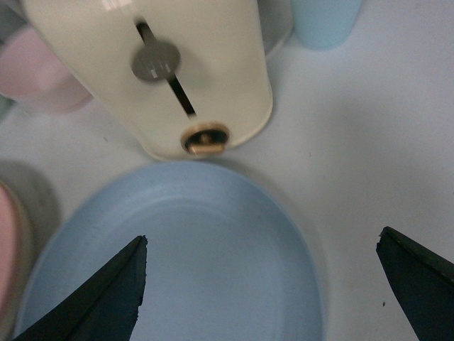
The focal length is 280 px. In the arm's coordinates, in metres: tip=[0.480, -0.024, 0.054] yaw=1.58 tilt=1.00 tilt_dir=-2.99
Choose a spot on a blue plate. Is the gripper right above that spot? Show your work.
Blue plate: pixel (230, 275)
Going straight down, the gripper lands at: (272, 277)
Offset right in the picture ~ -0.031 m
Offset up in the picture ~ 0.002 m
Picture right, in the arm's axes = (cos(yaw), sin(yaw)) = (cos(1.58), sin(1.58)) = (-0.009, 1.000)
Picture up, in the arm's axes = (-sin(yaw), cos(yaw)) = (-1.000, -0.009)
Move = offset right * picture right + offset up * picture up = -0.031 * (-0.009, 1.000) + 0.002 * (-1.000, -0.009) = (-0.002, -0.031) m
New position = tip + move = (0.480, -0.024) + (-0.002, -0.031) = (0.478, -0.055) m
Length of the move = sqrt((-0.002)**2 + (-0.031)**2) = 0.031 m
Lined up (within 0.02 m)? 0.031 >= 0.02, so no
